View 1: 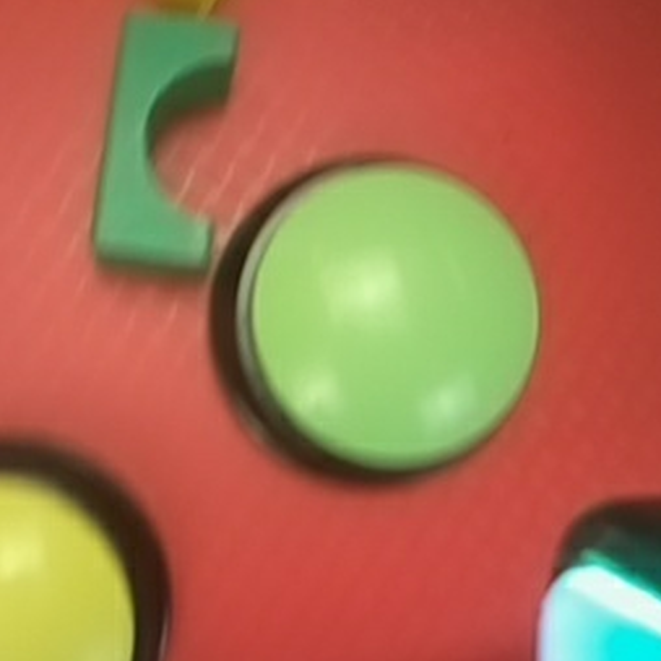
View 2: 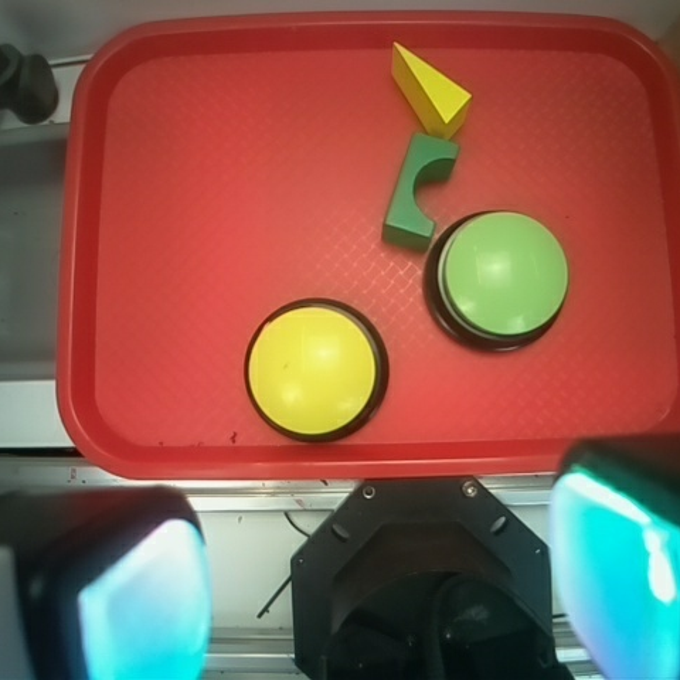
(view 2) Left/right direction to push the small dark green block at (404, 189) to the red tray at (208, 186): left.
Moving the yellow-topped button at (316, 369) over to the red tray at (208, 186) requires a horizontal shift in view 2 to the left.
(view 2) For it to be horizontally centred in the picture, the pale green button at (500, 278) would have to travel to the left.
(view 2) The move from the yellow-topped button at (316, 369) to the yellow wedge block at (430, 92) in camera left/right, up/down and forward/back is 6.4 cm to the right, 16.3 cm up and 1.6 cm forward.
